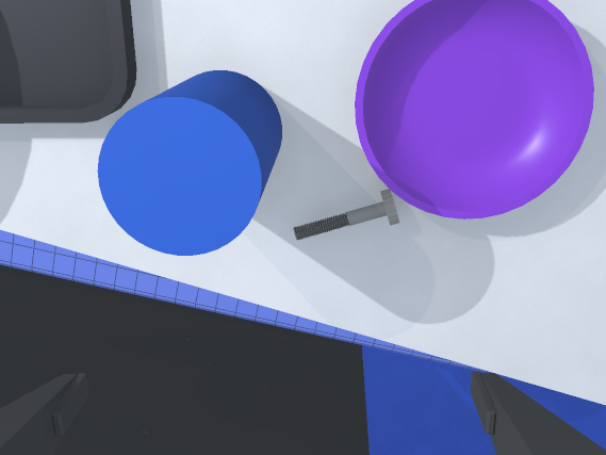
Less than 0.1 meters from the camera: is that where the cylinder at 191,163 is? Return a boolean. false
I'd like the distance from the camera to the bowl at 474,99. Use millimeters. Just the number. 256
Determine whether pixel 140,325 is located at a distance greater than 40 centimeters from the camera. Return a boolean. true
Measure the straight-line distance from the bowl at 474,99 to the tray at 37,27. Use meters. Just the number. 0.169
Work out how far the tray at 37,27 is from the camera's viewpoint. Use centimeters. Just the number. 25.7
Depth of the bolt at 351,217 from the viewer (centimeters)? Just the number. 26.8
